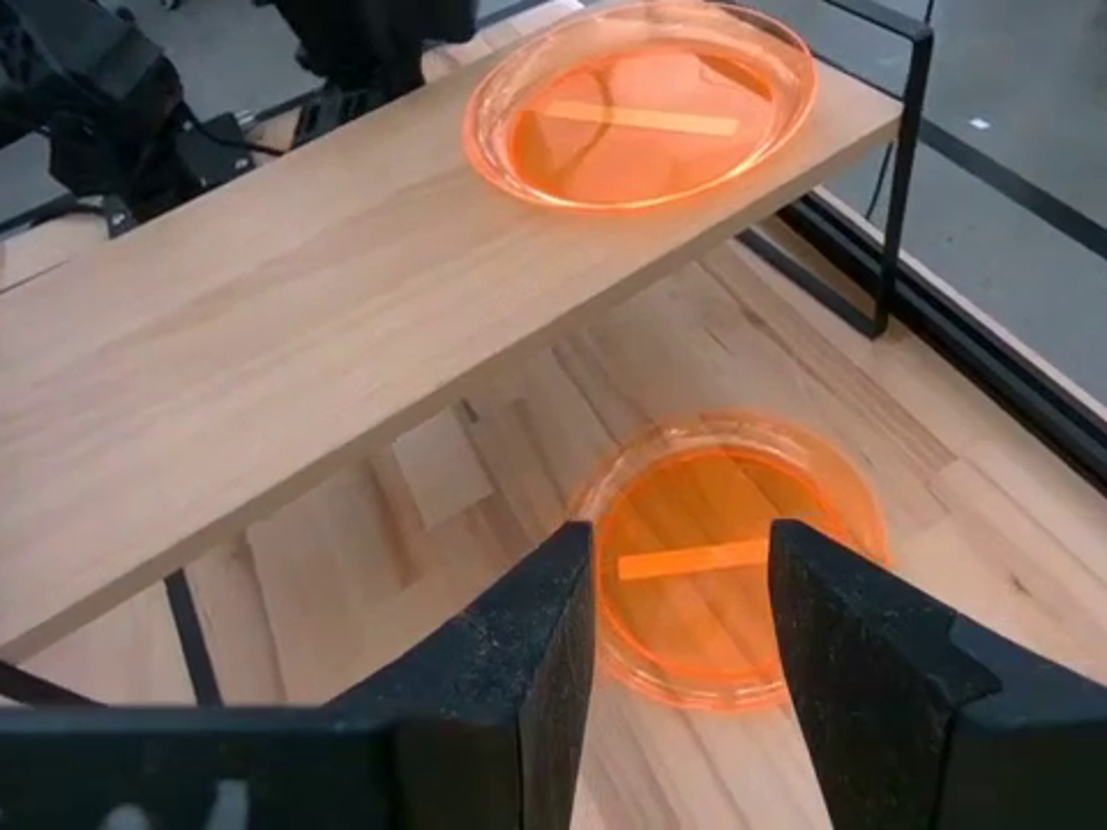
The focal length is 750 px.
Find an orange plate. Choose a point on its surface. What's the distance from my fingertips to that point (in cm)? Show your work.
Where the fingertips would meet: at (692, 547), depth ≈ 10.9 cm
Orange plate: at (649, 100), depth ≈ 35.2 cm
Forward = object depth - fingertip depth = 35.2 - 10.9 = 24.3 cm
Right of the fingertips ≈ 0.3 cm
Down from the fingertips ≈ -16.9 cm
Straight-line distance = √(forward² + right² + down²) = √(24.3² + 0.3² + (-16.9)²) = 29.6 cm
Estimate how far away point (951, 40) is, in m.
1.987
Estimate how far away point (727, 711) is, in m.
0.326
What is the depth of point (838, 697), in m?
0.082
